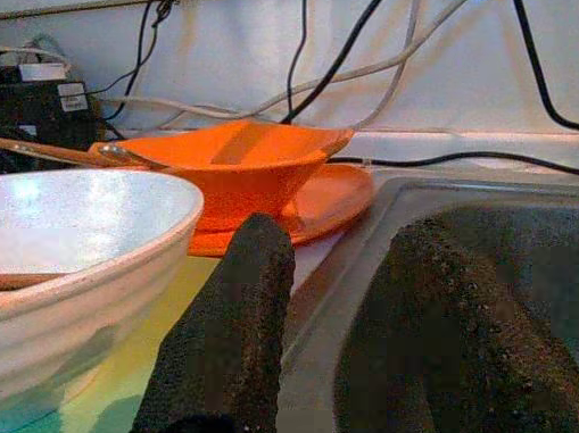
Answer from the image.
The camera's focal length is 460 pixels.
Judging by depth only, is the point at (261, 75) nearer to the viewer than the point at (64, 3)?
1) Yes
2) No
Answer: 1
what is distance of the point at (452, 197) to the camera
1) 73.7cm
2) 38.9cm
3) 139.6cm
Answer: 2
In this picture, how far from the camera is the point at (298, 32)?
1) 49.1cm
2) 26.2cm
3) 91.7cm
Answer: 1
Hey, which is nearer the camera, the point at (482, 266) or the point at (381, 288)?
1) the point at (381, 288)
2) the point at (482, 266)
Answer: 2
